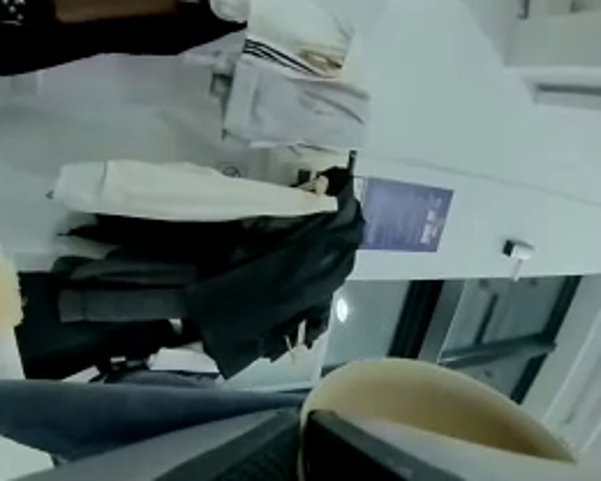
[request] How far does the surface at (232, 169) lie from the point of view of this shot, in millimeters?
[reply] Looking through the camera, the surface at (232, 169) is about 1141 mm away.
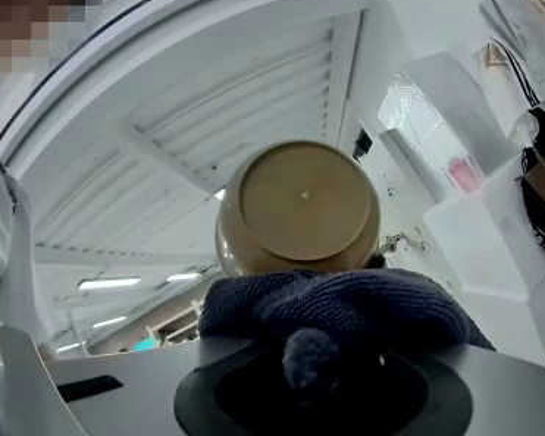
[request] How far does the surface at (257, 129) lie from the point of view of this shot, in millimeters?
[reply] Looking through the camera, the surface at (257, 129) is about 2404 mm away.
